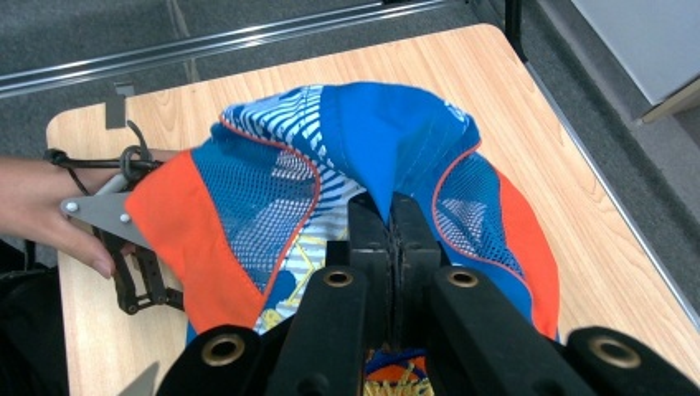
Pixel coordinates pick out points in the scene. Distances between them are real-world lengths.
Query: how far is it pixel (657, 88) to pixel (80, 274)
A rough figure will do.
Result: 1592 mm
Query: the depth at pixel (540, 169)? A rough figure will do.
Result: 440 mm
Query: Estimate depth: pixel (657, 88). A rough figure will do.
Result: 1180 mm
